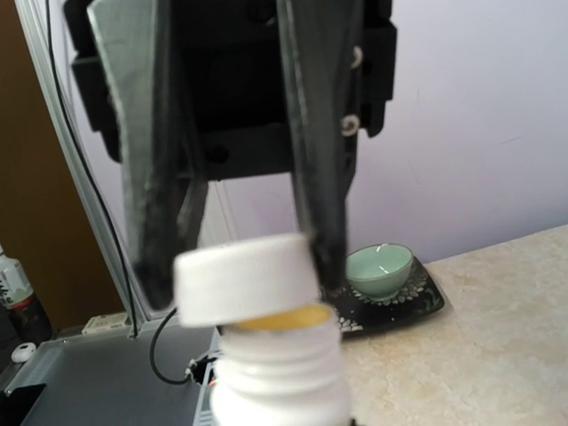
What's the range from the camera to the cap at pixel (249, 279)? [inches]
2.5
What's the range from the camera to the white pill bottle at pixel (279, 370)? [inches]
3.0
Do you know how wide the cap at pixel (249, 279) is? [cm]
1.1
